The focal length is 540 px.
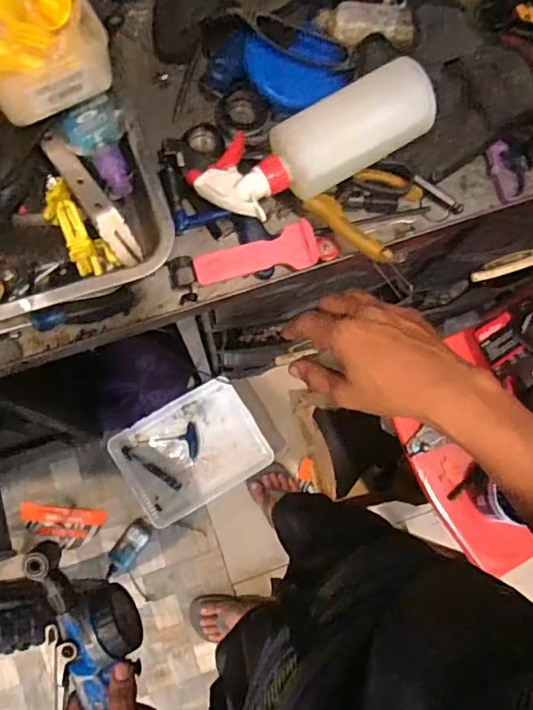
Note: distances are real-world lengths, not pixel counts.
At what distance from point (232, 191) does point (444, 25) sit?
27.7cm

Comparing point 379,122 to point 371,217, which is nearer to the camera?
point 379,122

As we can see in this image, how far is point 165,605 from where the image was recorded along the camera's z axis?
1.289 metres

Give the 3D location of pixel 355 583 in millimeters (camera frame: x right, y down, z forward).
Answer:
(82, 211, 490)

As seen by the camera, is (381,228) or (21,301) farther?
(381,228)

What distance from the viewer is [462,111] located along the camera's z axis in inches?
22.18

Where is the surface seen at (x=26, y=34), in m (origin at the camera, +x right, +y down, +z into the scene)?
(-0.174, -0.233, 0.404)

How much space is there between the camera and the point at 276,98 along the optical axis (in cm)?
56.0

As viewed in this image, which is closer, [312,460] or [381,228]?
[381,228]

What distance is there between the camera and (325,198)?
0.535 m

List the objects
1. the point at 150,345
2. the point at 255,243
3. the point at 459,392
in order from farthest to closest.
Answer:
the point at 150,345, the point at 255,243, the point at 459,392

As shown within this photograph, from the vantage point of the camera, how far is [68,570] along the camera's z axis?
1.267 meters

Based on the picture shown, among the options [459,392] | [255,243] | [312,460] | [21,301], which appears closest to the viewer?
[459,392]

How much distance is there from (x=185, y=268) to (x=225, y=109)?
0.174m

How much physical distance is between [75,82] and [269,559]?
1150 millimetres

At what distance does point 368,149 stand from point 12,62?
288 mm

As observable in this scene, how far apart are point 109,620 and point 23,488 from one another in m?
0.964

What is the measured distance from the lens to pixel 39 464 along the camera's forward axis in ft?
4.284

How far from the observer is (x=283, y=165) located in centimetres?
49.3

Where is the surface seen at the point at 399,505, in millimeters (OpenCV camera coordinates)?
(335, 380, 1349)

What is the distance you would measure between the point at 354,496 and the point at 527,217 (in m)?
0.790

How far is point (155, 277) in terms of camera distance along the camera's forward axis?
0.544m

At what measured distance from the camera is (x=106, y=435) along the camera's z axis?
129.1 cm
